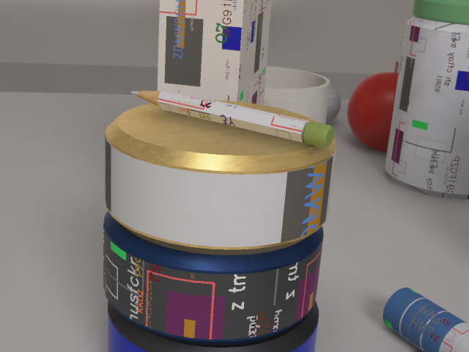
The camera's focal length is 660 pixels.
[INFO] the spot at (324, 256) compared to the can located at (214, 182), nearer: the can located at (214, 182)
[INFO] the spot at (171, 20) depth: 31 centimetres
[INFO] the spot at (153, 176) camera depth: 21 centimetres
[INFO] depth to the spot at (142, 88): 412 centimetres
